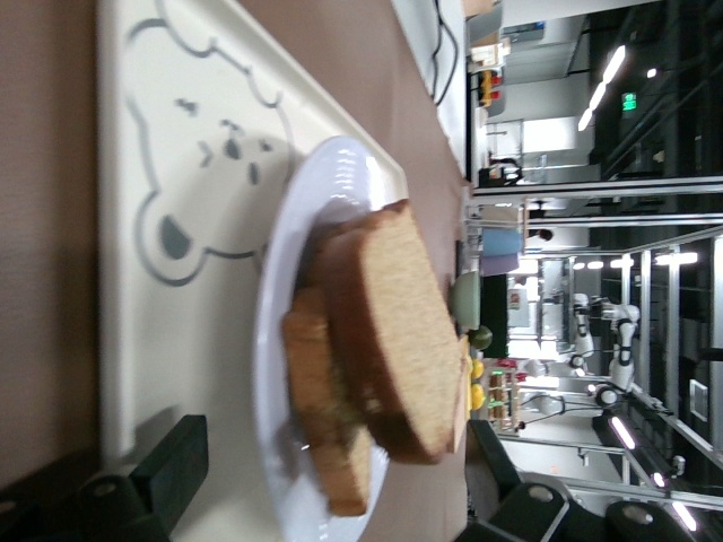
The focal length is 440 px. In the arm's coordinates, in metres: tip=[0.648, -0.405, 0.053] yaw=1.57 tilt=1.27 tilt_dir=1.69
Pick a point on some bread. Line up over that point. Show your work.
Bread: pixel (337, 435)
Where the gripper would land: (287, 436)
Offset right in the picture ≈ 0.023 m
Offset up in the picture ≈ -0.006 m
Picture right, in the arm's axes = (cos(yaw), sin(yaw)) = (cos(1.57), sin(1.57)) = (0.001, 1.000)
Picture up, in the arm's axes = (-sin(yaw), cos(yaw)) = (-1.000, 0.001)
Move = offset right * picture right + offset up * picture up = 0.023 * (0.001, 1.000) + (-0.006) * (-1.000, 0.001) = (0.006, 0.023) m
Goal = tip + move = (0.648, -0.405) + (0.006, 0.023) = (0.654, -0.382) m
Distance to move = sqrt(0.006^2 + 0.023^2) = 0.024 m
Lined up before the move (within 0.02 m)? 0.024 >= 0.02, so no
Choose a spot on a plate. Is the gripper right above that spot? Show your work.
Plate: pixel (337, 185)
Where the gripper would land: (287, 436)
Offset right in the picture ≈ 0.057 m
Offset up in the picture ≈ 0.111 m
Picture right, in the arm's axes = (cos(yaw), sin(yaw)) = (cos(1.57), sin(1.57)) = (0.001, 1.000)
Picture up, in the arm's axes = (-sin(yaw), cos(yaw)) = (-1.000, 0.001)
Move = offset right * picture right + offset up * picture up = 0.057 * (0.001, 1.000) + 0.111 * (-1.000, 0.001) = (-0.111, 0.057) m
Goal = tip + move = (0.648, -0.405) + (-0.111, 0.057) = (0.537, -0.348) m
Distance to move = sqrt((-0.111)^2 + 0.057^2) = 0.125 m
Lined up (within 0.02 m)? 0.125 >= 0.02, so no
